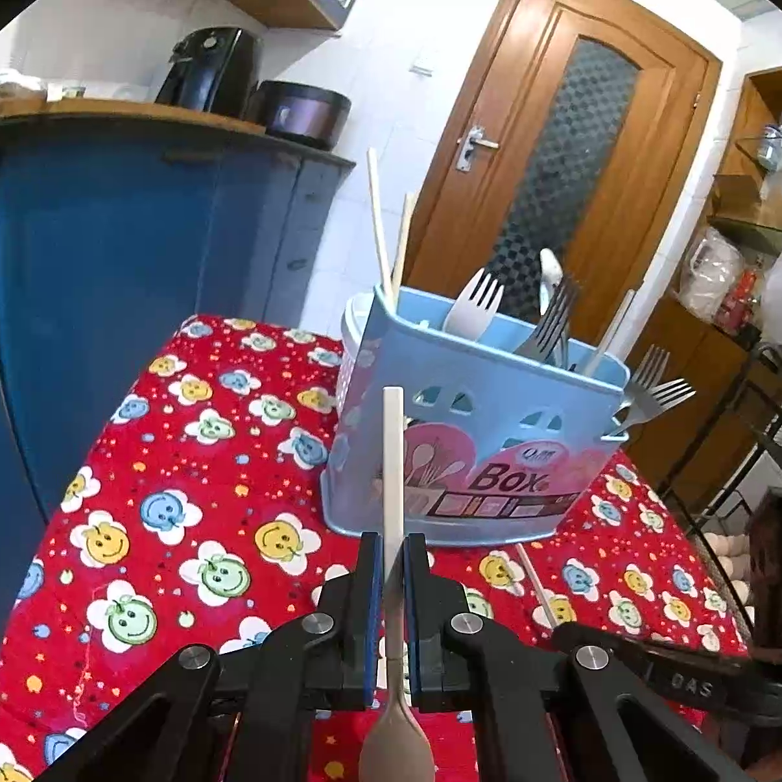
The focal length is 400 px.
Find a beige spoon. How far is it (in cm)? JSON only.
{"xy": [395, 764], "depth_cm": 9.8}
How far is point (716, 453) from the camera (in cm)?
71.0
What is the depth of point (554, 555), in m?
0.290
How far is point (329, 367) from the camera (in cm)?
40.8
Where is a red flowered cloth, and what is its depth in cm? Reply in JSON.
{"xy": [190, 530], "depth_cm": 20.9}
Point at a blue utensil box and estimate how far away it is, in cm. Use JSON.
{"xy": [507, 443], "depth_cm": 21.2}
